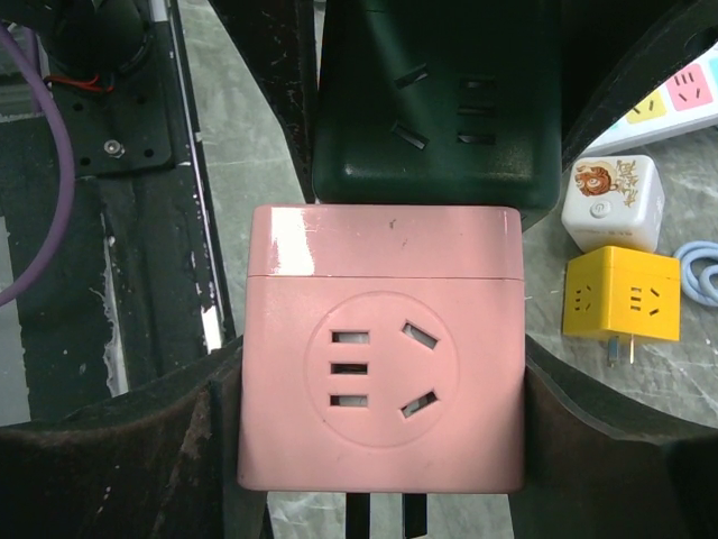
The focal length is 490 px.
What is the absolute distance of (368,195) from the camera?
0.11 m

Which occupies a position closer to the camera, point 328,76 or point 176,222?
point 328,76

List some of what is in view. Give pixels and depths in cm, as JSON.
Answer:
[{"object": "yellow cube adapter", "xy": [619, 294], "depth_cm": 30.9}, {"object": "pink plastic cube adapter", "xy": [383, 337], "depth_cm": 9.9}, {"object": "lion sticker", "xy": [595, 181], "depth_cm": 33.0}]

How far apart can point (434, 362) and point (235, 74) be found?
1.130 ft

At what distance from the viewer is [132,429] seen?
0.07 meters

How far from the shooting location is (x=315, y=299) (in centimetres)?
10.1

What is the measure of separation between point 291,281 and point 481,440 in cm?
5.0

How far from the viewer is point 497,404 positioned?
3.76 inches

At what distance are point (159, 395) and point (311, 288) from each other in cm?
3.4

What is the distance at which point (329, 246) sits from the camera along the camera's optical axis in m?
0.10

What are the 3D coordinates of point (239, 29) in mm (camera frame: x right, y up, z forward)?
(-22, 45, 93)

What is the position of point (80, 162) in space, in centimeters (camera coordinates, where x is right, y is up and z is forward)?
(-18.7, 7.3, 34.8)

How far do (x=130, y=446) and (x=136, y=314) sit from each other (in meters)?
0.29

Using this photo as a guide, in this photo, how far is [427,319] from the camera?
9.9 centimetres

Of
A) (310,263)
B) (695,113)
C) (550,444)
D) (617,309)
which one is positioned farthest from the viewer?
(695,113)

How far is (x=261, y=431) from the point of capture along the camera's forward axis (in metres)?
0.10

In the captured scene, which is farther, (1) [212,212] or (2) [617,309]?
(1) [212,212]

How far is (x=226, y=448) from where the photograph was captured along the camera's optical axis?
0.325 feet
